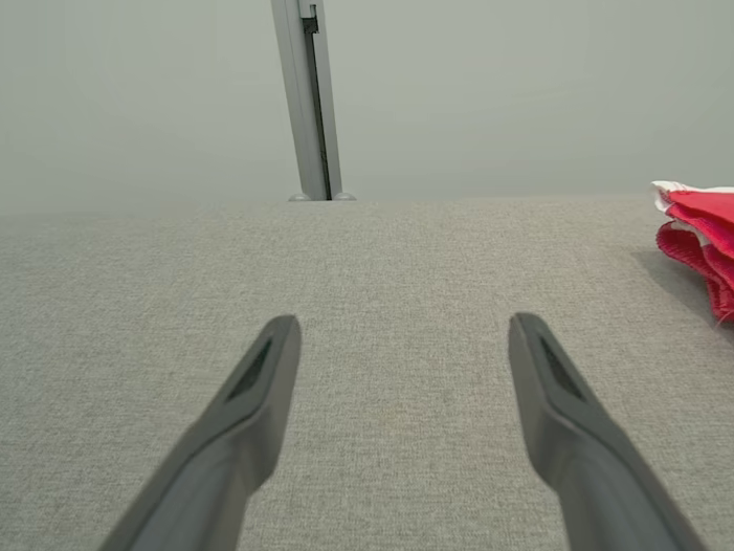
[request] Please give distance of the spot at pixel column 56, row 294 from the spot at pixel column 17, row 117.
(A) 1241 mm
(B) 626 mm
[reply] B
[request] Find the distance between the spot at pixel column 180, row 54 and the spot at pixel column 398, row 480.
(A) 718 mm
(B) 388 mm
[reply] A
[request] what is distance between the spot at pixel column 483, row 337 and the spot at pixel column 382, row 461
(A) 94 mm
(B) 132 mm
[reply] A
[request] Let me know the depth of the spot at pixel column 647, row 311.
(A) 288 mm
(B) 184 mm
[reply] A
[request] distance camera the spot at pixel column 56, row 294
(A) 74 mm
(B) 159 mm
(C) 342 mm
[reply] C
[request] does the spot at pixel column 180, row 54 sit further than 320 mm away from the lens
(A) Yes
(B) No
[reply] A
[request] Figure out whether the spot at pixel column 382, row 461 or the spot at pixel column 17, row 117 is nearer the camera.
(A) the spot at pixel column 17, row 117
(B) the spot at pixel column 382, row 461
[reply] B
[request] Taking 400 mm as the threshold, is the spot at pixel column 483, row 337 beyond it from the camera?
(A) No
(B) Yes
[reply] A
